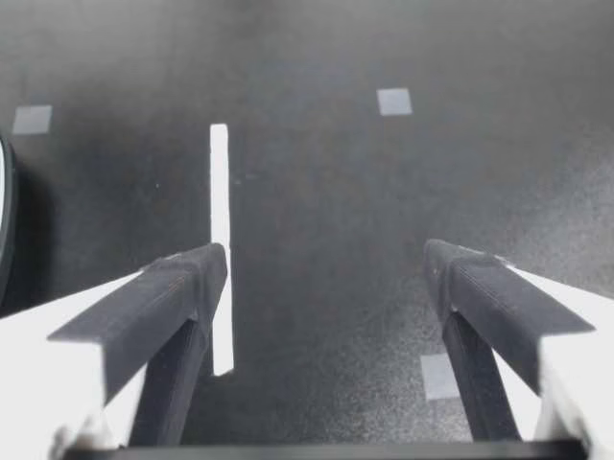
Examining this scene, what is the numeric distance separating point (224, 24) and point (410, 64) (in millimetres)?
117

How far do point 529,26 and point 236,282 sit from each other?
247 mm

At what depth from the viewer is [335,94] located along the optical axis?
1.192ft

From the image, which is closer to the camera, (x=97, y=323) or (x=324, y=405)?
(x=97, y=323)

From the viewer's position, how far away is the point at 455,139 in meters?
0.354

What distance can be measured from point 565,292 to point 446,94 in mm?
299

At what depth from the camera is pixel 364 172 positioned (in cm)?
34.3

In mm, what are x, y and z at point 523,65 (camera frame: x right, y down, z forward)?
(121, -100, 377)

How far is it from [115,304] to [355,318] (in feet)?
0.773

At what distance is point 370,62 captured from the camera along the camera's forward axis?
37.3 cm

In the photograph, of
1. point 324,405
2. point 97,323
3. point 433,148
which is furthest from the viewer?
point 433,148

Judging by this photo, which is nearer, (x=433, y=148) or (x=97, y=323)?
(x=97, y=323)

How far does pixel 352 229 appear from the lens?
32.9cm

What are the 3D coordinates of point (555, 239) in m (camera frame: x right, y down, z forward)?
(0.124, 0.006, 0.331)

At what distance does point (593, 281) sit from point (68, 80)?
31.7 cm

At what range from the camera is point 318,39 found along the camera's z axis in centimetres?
37.9

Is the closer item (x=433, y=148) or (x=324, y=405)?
(x=324, y=405)

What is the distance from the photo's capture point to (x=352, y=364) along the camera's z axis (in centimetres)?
30.0

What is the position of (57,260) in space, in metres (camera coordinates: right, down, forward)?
(-0.139, 0.017, 0.315)

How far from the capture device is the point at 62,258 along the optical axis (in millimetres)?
316

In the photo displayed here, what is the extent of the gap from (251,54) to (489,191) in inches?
6.45

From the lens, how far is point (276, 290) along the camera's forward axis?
0.314 meters

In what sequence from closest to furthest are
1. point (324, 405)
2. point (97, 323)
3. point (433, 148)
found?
point (97, 323)
point (324, 405)
point (433, 148)
